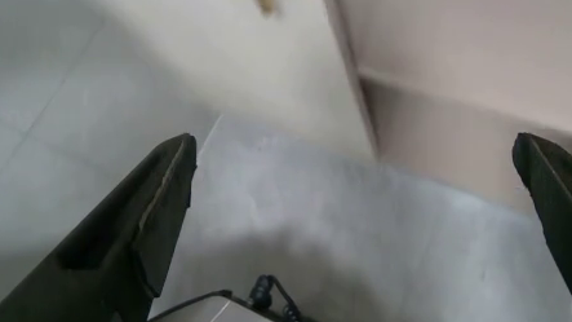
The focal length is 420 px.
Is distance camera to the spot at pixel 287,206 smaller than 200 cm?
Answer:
yes
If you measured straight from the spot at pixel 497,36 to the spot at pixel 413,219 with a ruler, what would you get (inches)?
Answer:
16.8 in
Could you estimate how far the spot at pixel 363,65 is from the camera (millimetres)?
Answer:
518 mm
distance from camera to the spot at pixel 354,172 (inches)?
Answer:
34.5 in
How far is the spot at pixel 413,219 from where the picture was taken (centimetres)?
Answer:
81.2 cm
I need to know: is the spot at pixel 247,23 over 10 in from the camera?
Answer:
yes
